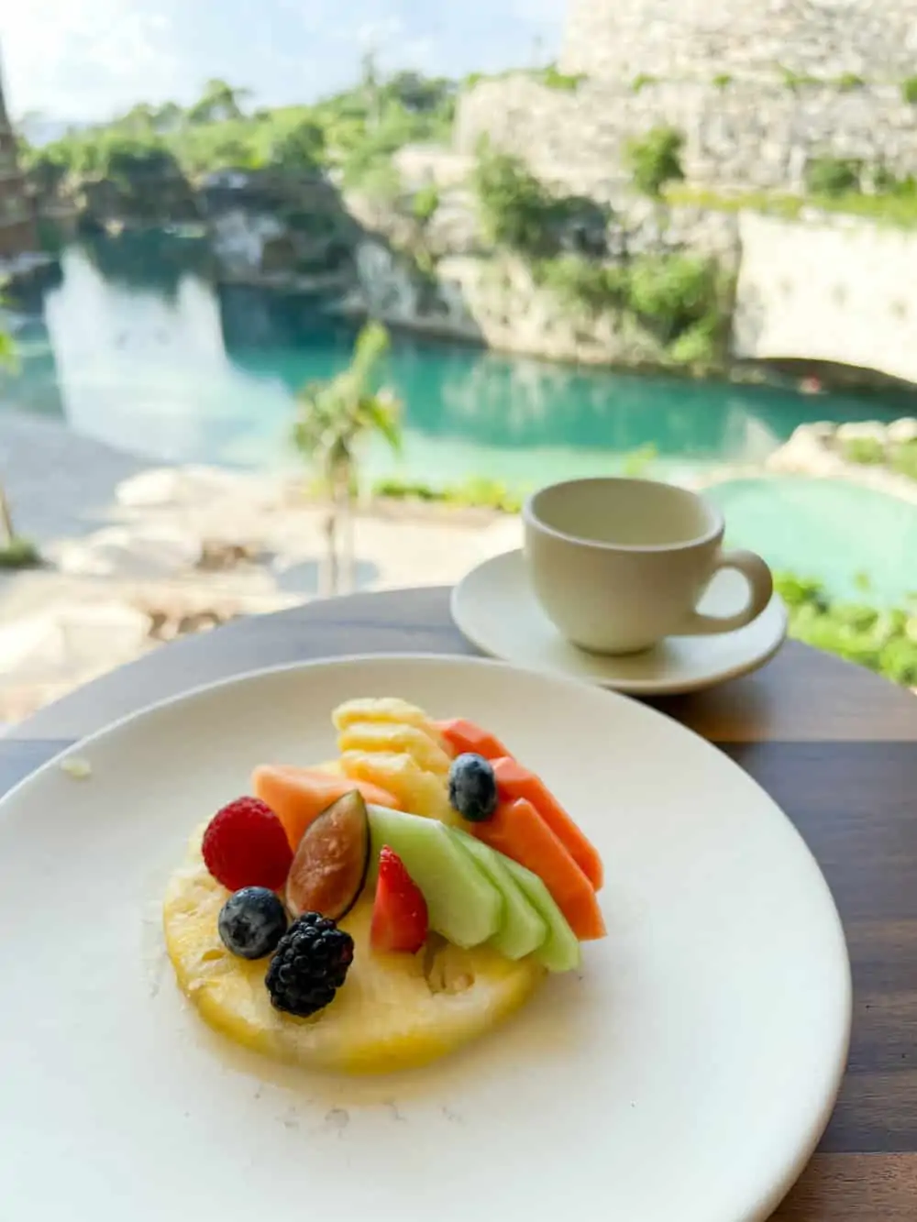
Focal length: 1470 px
how big is the white saucer lengthwise
(a) 4 cm
(b) 7 cm
(c) 14 cm
Answer:
(c)
width of the white coffee cup?
(a) 12 cm
(b) 7 cm
Answer:
(b)
width of the papaya slice at 308,795?
(a) 5 cm
(b) 3 cm
Answer:
(b)
Which has the larger depth value, the honeydew melon slice at 440,875 or the white coffee cup?
(a) the white coffee cup
(b) the honeydew melon slice
Answer:
(a)
If I drew a straight line from the white coffee cup at 633,562 to the white saucer at 645,674, how long would it be?
(a) 23 cm
(b) 11 cm
(c) 2 cm
(d) 5 cm
Answer:
(d)
What gripper opening do I need for the fig half?
(a) 2 cm
(b) 1 cm
Answer:
(a)
So how far away from us is the pineapple slice at 366,1001 in this picture?
(a) 43 cm
(b) 23 cm
Answer:
(a)
How long does the pineapple slice at 366,1001 measure from end to end?
(a) 7 cm
(b) 16 cm
(c) 10 cm
Answer:
(c)
